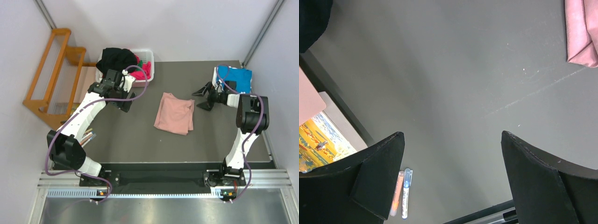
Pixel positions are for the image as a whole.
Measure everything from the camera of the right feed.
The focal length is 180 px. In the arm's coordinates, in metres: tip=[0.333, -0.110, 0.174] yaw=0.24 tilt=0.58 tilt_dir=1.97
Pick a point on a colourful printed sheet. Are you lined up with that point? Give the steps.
Colourful printed sheet: at (318, 140)
Where the gripper would land: (463, 95)
Error right in the picture ≈ -0.238 m
Error up in the picture ≈ -0.068 m
Picture right, in the arm's axes = (cos(yaw), sin(yaw)) = (cos(0.24), sin(0.24)) = (0.971, 0.238)
Picture up, in the arm's axes = (-sin(yaw), cos(yaw)) = (-0.238, 0.971)
Move = error right × picture right + error up × picture up = -0.238 × (0.971, 0.238) + (-0.068) × (-0.238, 0.971) = (-0.215, -0.123) m
Goal = tip + move = (0.333, -0.110) + (-0.215, -0.123) = (0.118, -0.233) m
Distance to move = √((-0.215)² + (-0.123)²) = 0.248 m
Lined up (within 0.02 m)? 0.248 ≥ 0.02, so no
